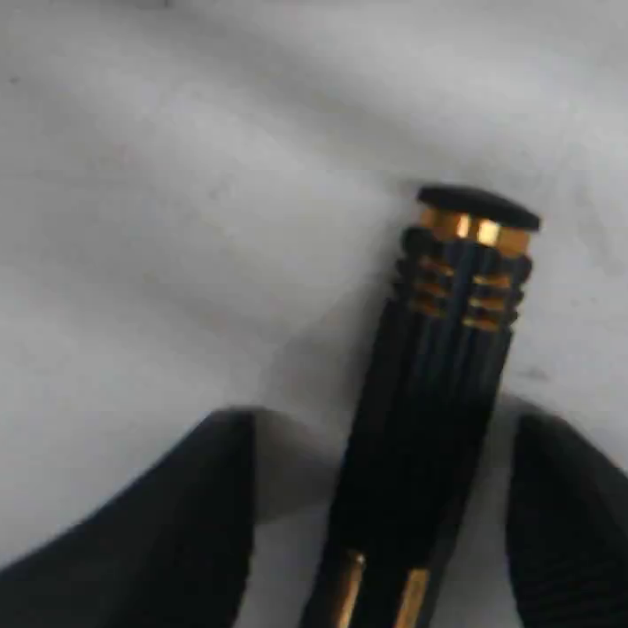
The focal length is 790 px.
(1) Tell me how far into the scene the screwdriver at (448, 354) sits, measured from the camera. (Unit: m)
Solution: 0.106 m
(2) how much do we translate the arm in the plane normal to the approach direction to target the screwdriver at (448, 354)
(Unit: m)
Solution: 0.008 m to the right, then 0.023 m up
